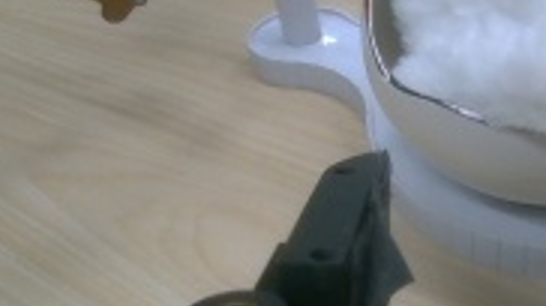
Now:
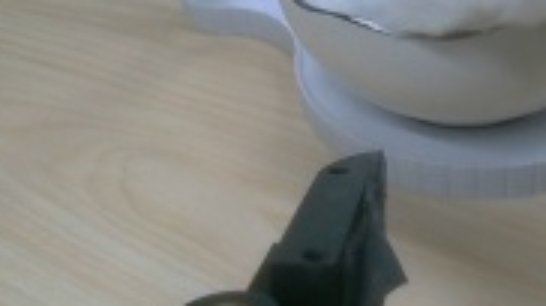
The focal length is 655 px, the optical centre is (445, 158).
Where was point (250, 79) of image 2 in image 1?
[318, 136]
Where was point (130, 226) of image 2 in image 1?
[206, 289]
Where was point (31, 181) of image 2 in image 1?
[106, 234]
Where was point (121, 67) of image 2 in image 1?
[189, 116]
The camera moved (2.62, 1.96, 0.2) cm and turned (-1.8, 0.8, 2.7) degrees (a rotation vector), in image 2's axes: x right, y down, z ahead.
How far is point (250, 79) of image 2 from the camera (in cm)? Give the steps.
Same point in image 1: (318, 136)
Lens distortion: small
Without the rotation = (318, 136) rotated by (1.8, -0.8, -2.7) degrees = (307, 122)
Shift in x = 307 − 250 = 57 px
Pixels from centre = 307 − 445 = -138 px
Depth = (focal length × move right − pixels from centre × move ahead) / shift = (655 × 2.62 − (-138) × 0.2) / 57 = (1716.1 − (-27.6)) / 57 = 1743.7 / 57 = 30.6 cm
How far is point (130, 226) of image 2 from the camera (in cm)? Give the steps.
Same point in image 1: (206, 289)
Lens distortion: small
Without the rotation = (206, 289) rotated by (1.8, -0.8, -2.7) degrees = (203, 280)
Shift in x = 203 − 130 = 73 px
Pixels from centre = 203 − 445 = -242 px
Depth = (focal length × move right − pixels from centre × move ahead) / shift = (655 × 2.62 − (-242) × 0.2) / 73 = (1716.1 − (-48.4)) / 73 = 1764.5 / 73 = 24.2 cm
